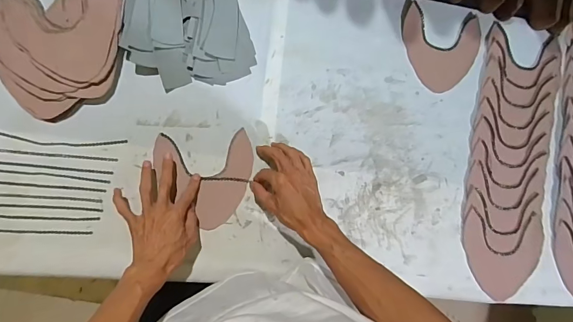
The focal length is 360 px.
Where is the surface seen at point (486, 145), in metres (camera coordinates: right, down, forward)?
(0.392, -0.031, 0.719)

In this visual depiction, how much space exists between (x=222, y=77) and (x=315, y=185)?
0.241m

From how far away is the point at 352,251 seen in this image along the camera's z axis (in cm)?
50.7

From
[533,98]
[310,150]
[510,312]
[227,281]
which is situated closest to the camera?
[227,281]

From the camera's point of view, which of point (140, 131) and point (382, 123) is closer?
point (140, 131)

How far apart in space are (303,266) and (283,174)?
15.3 cm

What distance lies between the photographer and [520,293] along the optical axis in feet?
2.352

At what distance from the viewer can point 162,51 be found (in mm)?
599

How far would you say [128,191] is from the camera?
1.994ft

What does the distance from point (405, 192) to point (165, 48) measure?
1.642 ft

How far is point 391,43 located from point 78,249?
0.664 meters

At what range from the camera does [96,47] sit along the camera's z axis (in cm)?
58.3

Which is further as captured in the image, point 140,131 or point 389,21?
point 389,21

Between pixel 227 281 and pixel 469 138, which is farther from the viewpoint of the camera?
pixel 469 138

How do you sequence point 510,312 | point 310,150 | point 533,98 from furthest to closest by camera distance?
point 510,312, point 533,98, point 310,150

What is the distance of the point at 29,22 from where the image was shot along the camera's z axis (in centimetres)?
57.4

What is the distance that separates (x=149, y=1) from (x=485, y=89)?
25.42 inches

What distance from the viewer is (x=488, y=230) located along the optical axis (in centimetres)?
71.2

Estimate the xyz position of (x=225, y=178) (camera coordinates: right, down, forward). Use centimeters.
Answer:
(-10.6, 3.1, 63.4)

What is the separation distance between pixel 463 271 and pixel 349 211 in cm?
25.3

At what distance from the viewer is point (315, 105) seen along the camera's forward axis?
0.673 m

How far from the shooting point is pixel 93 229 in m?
0.591

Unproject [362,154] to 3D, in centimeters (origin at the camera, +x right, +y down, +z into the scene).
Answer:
(14.2, -1.2, 68.3)
